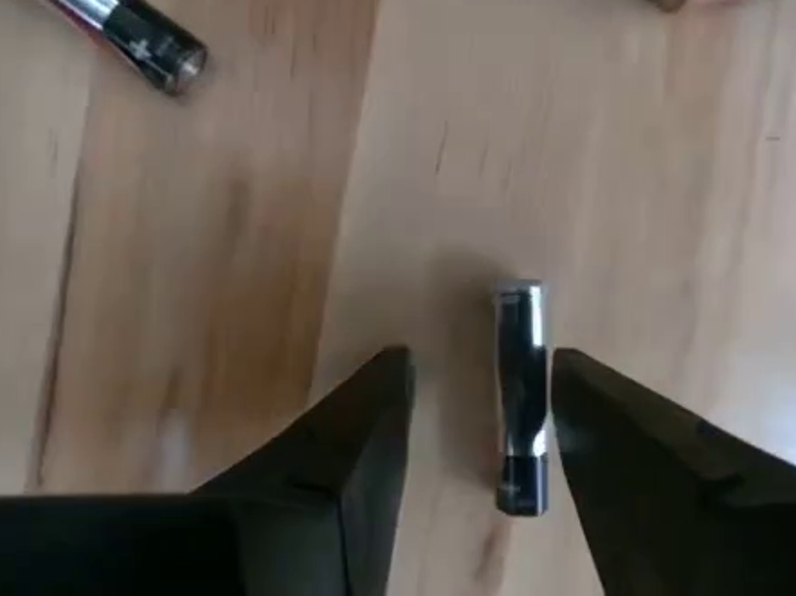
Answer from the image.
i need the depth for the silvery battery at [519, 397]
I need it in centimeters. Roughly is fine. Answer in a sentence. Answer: In camera coordinates, the silvery battery at [519, 397] has a depth of 9 centimeters.
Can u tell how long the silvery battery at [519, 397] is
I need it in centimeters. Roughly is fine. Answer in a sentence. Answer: In real life, the silvery battery at [519, 397] is about 4 centimeters long.
